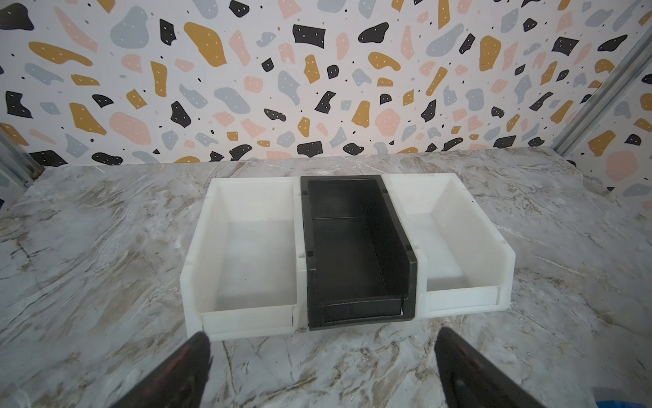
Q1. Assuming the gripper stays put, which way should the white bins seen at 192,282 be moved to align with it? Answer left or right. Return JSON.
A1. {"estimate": "right"}

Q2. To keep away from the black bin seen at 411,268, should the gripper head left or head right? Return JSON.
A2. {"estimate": "left"}

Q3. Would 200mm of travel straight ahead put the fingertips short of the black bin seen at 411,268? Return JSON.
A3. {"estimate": false}

